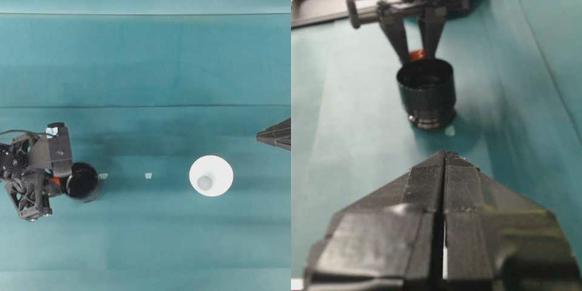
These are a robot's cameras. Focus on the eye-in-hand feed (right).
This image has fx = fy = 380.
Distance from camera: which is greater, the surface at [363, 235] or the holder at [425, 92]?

the holder at [425, 92]

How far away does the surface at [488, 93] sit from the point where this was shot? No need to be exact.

52 cm

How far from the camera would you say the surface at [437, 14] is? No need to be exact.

45 cm

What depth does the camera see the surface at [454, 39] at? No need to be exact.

63 cm

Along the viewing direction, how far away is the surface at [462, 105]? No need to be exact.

52 cm

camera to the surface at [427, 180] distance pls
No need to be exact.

9 cm

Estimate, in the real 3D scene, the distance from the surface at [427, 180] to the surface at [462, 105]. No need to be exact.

43 cm

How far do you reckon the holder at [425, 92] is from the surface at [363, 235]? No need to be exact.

39 cm

